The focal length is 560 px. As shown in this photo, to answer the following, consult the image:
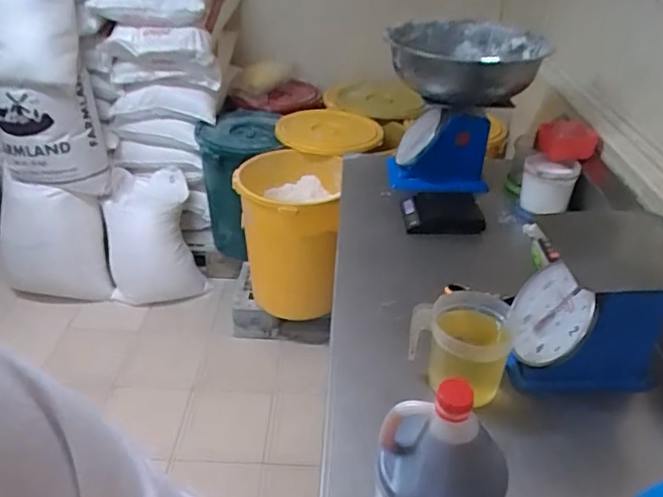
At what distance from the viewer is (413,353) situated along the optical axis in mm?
983

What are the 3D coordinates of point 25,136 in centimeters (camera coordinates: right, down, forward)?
(-128.3, -46.9, 234.5)

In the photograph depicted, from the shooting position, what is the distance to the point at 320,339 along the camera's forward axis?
7.174ft

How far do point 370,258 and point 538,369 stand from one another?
0.613m

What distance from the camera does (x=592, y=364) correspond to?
0.954m

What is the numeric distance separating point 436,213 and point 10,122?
2001 millimetres

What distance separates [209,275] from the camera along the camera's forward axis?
2.638 meters

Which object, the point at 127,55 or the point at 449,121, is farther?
the point at 127,55

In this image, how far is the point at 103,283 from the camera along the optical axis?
8.153 feet

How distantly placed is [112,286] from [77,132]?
0.676 metres

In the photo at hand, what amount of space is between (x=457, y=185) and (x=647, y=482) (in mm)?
946

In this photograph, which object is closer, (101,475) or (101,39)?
(101,475)

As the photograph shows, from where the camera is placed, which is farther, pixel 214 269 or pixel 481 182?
pixel 214 269

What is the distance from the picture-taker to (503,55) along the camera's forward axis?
1567mm

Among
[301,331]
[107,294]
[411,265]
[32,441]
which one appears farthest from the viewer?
[107,294]

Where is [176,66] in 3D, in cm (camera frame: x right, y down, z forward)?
(-67.0, -78.7, 241.7)

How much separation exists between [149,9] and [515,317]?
6.667ft

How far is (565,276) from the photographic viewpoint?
3.280 ft

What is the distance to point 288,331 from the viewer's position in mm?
2233

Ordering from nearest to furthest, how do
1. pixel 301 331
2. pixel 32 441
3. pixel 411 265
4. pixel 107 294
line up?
pixel 32 441 → pixel 411 265 → pixel 301 331 → pixel 107 294

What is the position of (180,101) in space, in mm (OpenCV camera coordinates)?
(-696, -676, 2572)

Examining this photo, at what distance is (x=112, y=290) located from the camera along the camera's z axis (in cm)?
249.1

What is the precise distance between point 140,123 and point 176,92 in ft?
0.758
